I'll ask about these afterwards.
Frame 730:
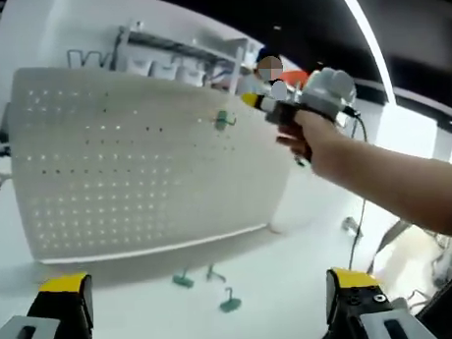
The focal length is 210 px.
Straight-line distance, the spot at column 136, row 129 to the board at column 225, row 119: 18.7 cm.
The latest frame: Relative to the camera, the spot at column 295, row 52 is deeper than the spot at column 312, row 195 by 230.2 cm.
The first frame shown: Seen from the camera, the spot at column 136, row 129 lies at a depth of 32.4 cm.
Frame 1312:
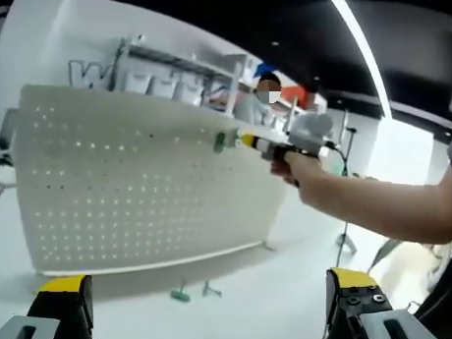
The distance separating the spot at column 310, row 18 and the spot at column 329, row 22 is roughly 25.3 cm.
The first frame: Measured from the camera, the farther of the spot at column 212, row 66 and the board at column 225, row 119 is the spot at column 212, row 66.
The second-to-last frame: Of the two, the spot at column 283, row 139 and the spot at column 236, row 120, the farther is the spot at column 236, row 120.
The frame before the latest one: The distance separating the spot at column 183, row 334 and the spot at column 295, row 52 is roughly 432.1 cm.
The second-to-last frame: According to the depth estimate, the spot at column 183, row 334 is 25.8 cm from the camera.
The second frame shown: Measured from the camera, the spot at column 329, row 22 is 193.7 cm away.
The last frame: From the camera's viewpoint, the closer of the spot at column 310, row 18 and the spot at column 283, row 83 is the spot at column 310, row 18.
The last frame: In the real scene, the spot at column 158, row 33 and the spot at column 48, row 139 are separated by 286.5 cm, point to point.
